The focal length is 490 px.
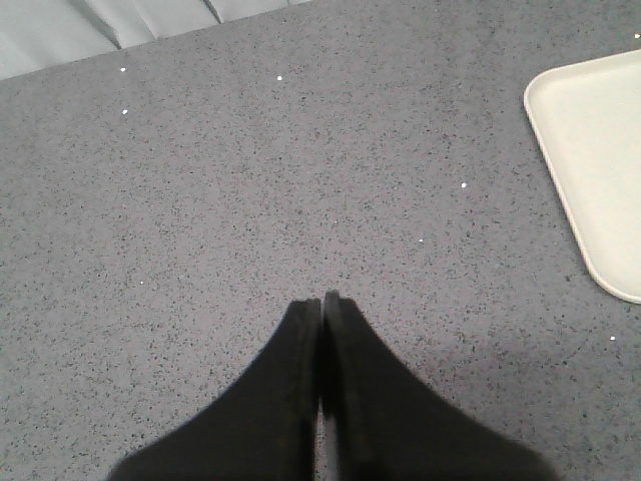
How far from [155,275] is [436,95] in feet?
1.025

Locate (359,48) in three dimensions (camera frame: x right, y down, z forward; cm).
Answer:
(4.1, -18.4, 53.4)

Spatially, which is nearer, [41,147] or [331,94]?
[331,94]

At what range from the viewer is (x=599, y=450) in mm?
299

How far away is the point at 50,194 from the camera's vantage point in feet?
1.766

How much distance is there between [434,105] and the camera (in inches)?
18.42

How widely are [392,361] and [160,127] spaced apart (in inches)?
20.30

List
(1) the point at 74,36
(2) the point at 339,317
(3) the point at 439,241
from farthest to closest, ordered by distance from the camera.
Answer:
(1) the point at 74,36 > (3) the point at 439,241 > (2) the point at 339,317

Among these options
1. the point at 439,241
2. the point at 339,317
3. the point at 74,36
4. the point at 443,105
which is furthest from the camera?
the point at 74,36

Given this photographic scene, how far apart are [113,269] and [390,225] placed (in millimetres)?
261

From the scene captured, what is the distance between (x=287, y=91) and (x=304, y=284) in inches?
8.95

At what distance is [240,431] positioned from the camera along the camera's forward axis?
0.066 metres

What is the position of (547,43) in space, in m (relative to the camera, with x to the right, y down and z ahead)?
(0.215, -0.166, 0.471)

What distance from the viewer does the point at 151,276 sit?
17.70 inches

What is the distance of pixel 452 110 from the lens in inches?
18.10

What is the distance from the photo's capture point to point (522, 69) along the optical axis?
0.463 m

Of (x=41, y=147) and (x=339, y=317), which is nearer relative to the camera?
(x=339, y=317)

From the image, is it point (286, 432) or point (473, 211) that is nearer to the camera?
point (286, 432)

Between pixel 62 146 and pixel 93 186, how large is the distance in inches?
3.48

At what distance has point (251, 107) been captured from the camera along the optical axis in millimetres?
529

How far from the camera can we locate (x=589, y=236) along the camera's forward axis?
1.196 feet

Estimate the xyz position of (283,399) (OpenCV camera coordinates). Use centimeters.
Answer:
(-0.6, 2.7, 7.4)

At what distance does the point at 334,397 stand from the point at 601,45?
18.99 inches
